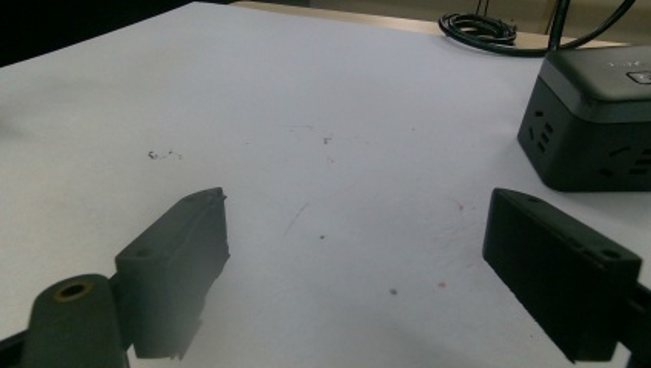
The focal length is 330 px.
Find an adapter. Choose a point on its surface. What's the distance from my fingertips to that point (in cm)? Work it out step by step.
Where the fingertips would meet: pixel (351, 209), depth: about 11.2 cm
Adapter: pixel (584, 134), depth: about 15.7 cm
Ahead = object depth - fingertip depth = 15.7 - 11.2 = 4.5 cm
Right of the fingertips: about 11.5 cm
Down from the fingertips: about -3.2 cm
Distance = sqrt(ahead^2 + right^2 + down^2) = sqrt(4.5^2 + 11.5^2 + (-3.2)^2) = 12.8 cm
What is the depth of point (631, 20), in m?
1.056
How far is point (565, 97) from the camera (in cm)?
16.3
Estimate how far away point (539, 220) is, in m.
0.074
